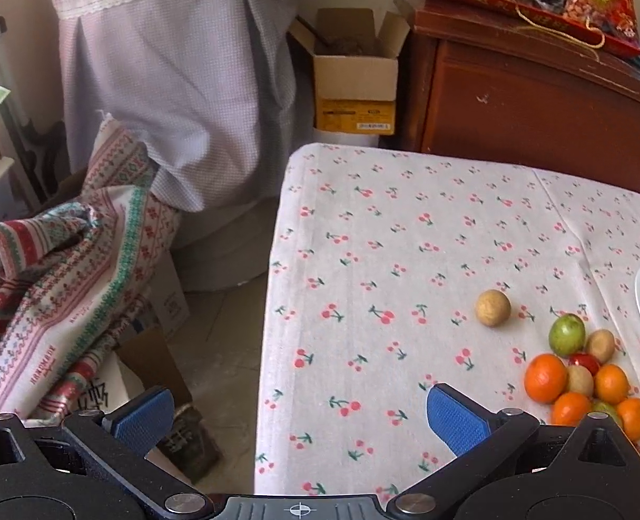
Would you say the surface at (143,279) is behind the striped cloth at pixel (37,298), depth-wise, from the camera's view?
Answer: yes
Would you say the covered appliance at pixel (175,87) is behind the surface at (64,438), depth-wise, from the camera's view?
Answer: yes
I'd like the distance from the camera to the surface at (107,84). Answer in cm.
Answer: Maybe 42.6 centimetres.
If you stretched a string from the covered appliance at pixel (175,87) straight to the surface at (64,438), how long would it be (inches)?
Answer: Looks like 19.2 inches.
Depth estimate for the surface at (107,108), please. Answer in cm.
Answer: It's about 44.9 centimetres away.
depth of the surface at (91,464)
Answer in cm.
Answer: The depth is 6.6 centimetres.
